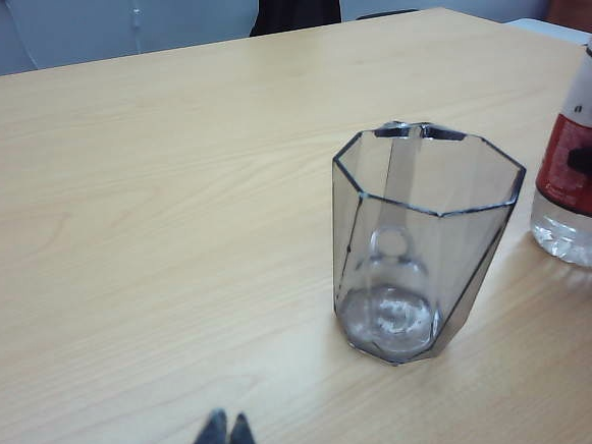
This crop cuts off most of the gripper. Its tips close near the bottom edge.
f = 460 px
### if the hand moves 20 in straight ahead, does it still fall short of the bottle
No

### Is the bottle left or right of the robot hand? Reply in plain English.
Confirmed: right.

